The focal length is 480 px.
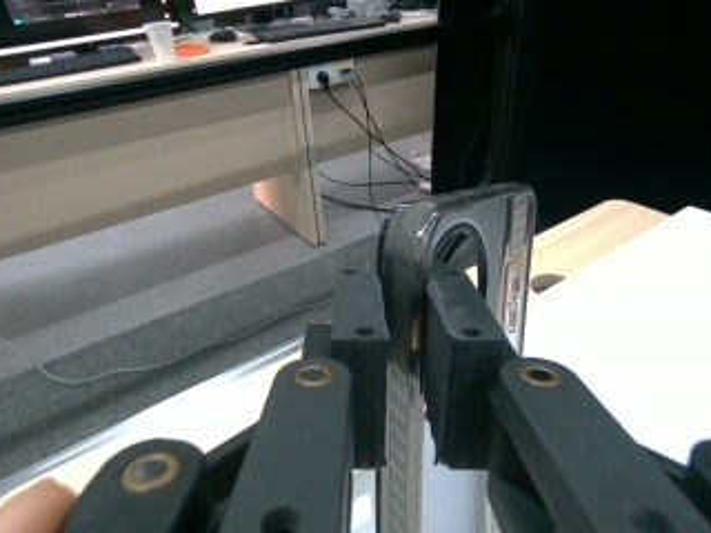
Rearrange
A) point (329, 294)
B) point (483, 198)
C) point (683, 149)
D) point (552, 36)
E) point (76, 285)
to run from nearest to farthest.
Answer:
1. point (483, 198)
2. point (683, 149)
3. point (552, 36)
4. point (329, 294)
5. point (76, 285)

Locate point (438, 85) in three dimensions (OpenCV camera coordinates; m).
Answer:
(0.251, -0.545, 1.447)

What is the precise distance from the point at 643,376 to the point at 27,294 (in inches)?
80.32

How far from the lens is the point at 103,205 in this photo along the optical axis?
1.436 m

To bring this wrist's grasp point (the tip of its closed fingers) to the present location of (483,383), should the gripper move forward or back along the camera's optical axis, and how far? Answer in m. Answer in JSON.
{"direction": "back", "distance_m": 0.034}

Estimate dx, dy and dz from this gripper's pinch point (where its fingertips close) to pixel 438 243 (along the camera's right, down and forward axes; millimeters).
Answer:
(10, -13, 0)

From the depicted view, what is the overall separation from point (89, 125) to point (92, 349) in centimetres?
68.8

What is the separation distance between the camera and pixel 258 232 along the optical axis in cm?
205.2

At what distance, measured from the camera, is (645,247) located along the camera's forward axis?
54.6cm

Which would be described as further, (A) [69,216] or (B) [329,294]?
(B) [329,294]

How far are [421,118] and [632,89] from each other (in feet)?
2.761

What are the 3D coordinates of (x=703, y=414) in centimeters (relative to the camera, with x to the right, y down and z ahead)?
(26.2, 11.2, 35.9)

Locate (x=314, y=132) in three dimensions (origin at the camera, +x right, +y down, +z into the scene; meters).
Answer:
(-0.142, -0.466, 1.673)

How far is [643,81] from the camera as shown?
1123 millimetres

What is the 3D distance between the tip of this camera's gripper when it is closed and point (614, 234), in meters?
0.597

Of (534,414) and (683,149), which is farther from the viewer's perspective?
(683,149)

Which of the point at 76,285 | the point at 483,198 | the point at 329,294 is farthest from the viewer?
the point at 76,285

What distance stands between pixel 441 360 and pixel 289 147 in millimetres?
1666

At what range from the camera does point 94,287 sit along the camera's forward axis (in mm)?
1817

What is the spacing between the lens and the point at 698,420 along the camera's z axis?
0.355 m

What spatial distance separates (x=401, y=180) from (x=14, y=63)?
4.982ft

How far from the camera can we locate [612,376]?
0.396m

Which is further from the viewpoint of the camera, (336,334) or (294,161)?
(294,161)

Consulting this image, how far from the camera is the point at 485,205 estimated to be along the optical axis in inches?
5.29

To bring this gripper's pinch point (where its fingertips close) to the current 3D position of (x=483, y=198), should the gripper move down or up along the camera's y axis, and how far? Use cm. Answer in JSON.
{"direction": "up", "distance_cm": 2.6}

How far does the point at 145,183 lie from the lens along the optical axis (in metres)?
1.472

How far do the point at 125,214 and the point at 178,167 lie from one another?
0.217 metres
